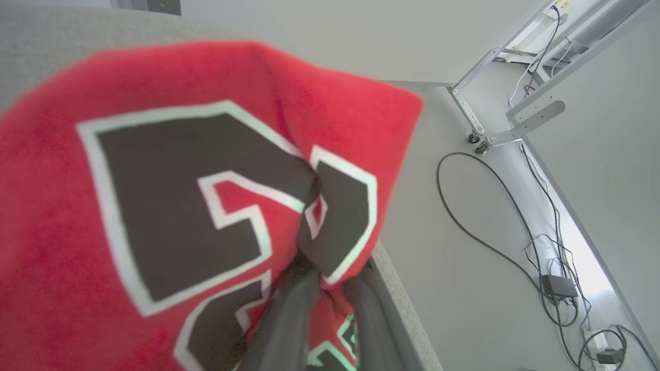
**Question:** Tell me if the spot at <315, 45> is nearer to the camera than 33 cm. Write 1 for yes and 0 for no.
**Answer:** 0

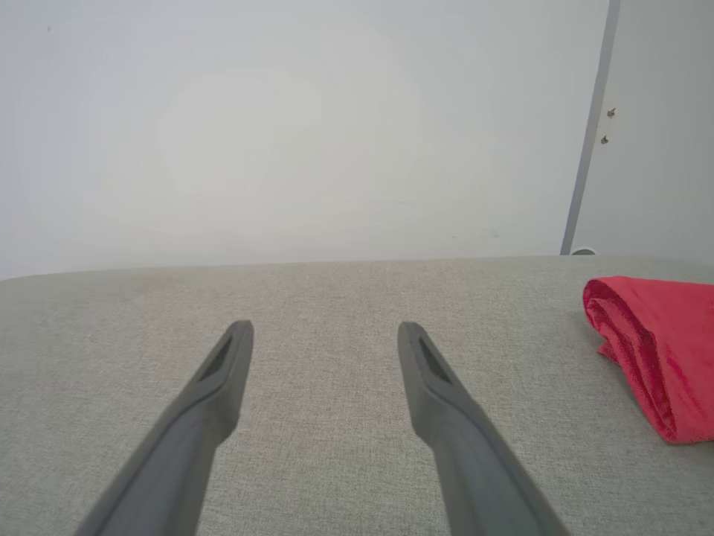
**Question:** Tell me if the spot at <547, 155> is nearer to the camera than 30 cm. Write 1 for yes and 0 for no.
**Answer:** 0

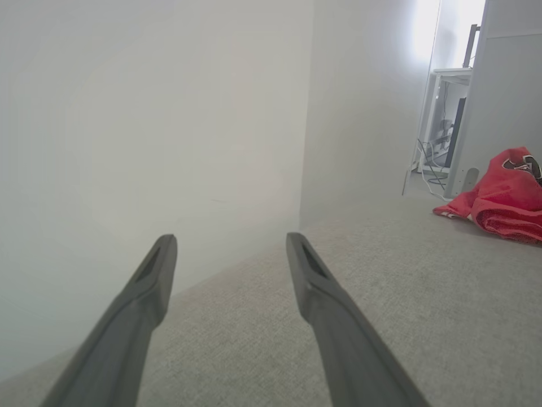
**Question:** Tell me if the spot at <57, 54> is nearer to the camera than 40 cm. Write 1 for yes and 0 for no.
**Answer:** 1

